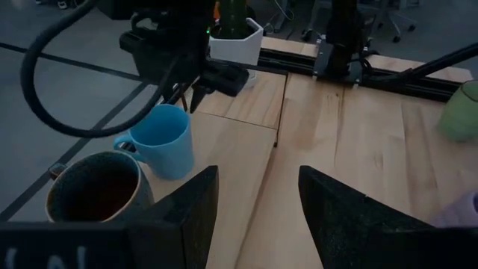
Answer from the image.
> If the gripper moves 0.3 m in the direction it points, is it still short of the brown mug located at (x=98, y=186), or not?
No.
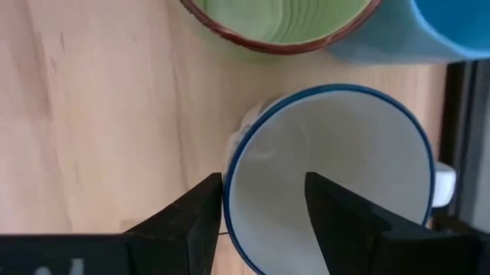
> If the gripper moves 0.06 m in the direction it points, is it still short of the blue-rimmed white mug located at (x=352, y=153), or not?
No.
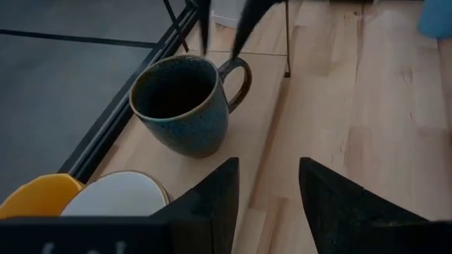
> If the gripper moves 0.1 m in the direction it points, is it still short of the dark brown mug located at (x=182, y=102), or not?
Yes.
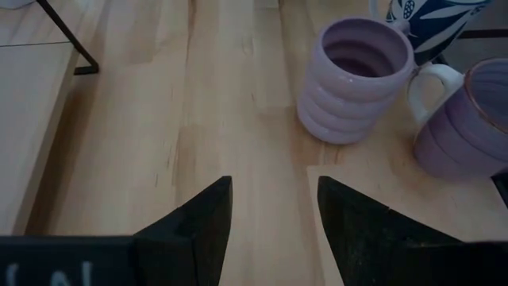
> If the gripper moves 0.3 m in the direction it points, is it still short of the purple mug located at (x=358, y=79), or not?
No.
